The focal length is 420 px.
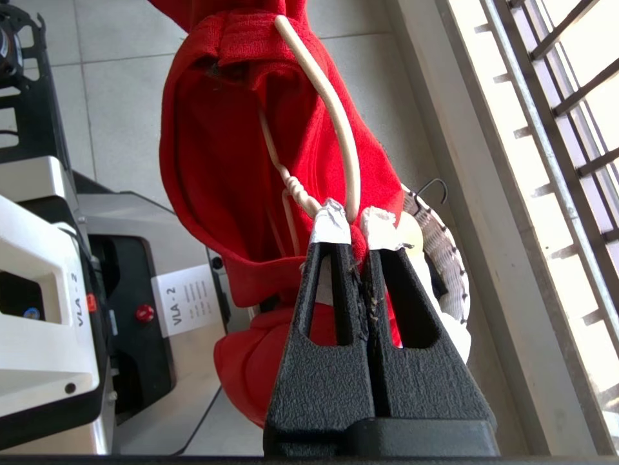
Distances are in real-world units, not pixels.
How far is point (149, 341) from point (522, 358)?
769 mm

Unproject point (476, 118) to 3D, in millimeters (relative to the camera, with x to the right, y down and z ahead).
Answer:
(365, -247, 896)

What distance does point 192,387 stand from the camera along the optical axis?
0.664 meters

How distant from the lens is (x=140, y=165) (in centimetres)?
101.4

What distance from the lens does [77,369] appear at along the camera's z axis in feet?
1.398

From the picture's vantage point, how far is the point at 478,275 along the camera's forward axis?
101.0 cm

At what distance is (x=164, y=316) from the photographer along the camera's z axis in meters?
0.688

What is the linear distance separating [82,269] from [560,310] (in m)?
0.792

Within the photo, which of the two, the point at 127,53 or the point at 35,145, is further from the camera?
the point at 127,53

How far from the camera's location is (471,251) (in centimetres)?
102.4

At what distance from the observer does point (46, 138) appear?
0.522 m

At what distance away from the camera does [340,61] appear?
118.3cm

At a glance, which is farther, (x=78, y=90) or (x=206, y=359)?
(x=78, y=90)

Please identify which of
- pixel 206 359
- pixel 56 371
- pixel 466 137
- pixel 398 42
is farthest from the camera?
pixel 398 42

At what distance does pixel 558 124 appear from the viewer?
797mm

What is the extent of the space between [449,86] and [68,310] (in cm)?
90.7

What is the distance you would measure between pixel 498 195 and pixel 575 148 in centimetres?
16.5

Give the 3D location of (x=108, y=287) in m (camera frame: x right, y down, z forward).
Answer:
(-0.336, 0.093, 0.705)

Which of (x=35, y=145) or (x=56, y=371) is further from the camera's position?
(x=35, y=145)

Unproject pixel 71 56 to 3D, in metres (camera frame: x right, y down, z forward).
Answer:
(-0.605, -0.448, 1.070)

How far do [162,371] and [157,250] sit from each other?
19.9 cm

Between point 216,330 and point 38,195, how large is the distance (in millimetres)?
329

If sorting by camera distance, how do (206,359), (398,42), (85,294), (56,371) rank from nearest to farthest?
(56,371) → (85,294) → (206,359) → (398,42)
